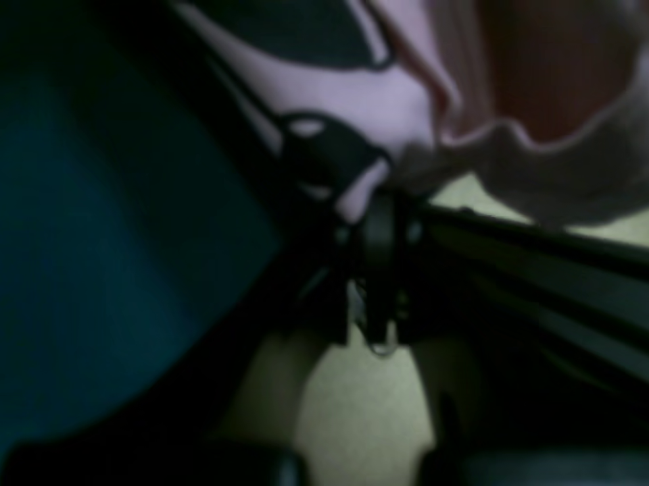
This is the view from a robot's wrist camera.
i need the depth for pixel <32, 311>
0.110 metres

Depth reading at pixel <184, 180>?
0.109 metres

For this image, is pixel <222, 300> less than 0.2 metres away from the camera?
yes

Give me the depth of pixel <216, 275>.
0.117 metres

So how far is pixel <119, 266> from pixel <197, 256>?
0.020 metres

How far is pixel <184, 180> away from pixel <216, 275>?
0.029 metres

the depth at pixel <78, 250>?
0.108 metres

